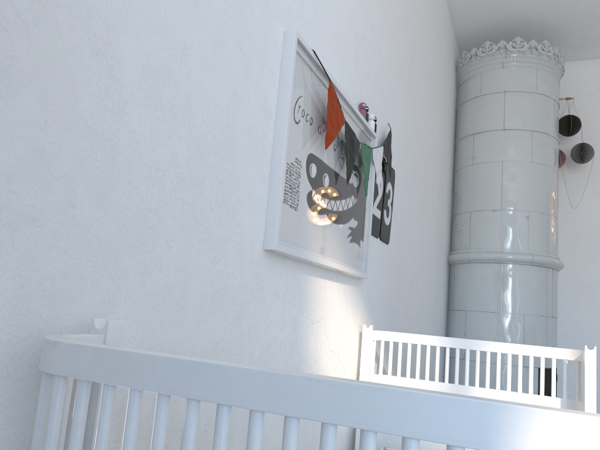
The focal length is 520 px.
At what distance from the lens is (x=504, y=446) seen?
34 centimetres

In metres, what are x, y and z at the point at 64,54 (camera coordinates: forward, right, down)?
(0.61, -0.28, -0.21)

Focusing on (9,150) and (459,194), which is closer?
(9,150)

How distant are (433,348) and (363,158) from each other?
191 cm

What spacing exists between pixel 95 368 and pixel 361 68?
1430mm

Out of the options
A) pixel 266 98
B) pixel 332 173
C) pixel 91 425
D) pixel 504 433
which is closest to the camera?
pixel 504 433

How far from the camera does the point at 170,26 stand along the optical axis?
2.60ft

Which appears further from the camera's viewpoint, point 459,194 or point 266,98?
point 459,194

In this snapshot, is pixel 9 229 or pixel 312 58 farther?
pixel 312 58

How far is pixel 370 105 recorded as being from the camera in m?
1.79

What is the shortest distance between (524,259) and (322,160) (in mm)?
2400

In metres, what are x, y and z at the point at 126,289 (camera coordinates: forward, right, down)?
(0.71, -0.24, 0.08)

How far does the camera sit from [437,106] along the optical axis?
313cm

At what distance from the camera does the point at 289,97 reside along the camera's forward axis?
112cm

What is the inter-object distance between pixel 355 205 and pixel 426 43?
5.10ft

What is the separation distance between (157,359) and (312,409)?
0.49 ft

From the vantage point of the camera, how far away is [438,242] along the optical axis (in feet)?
10.6

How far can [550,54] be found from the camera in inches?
139

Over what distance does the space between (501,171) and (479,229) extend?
41cm

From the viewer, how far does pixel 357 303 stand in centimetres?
170

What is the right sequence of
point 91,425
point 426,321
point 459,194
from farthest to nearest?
point 459,194 → point 426,321 → point 91,425

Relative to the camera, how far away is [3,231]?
0.55 metres

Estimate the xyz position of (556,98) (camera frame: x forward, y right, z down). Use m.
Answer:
(3.58, 1.77, -0.90)
